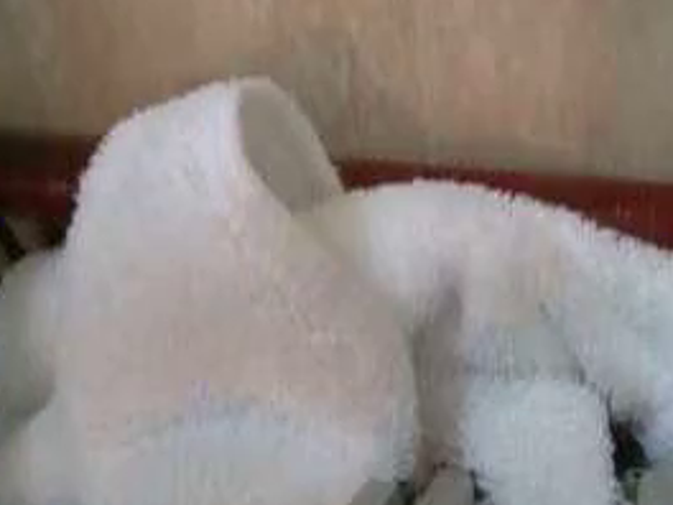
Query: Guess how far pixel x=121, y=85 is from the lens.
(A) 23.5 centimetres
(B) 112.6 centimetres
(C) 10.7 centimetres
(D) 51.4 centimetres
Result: A
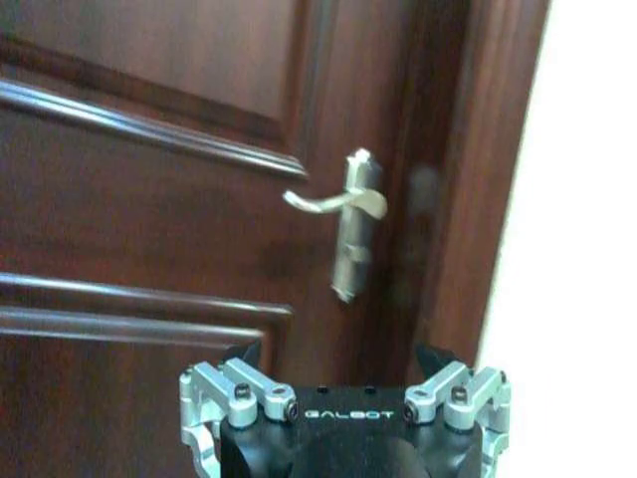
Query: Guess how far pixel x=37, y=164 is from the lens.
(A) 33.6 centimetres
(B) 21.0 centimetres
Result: A
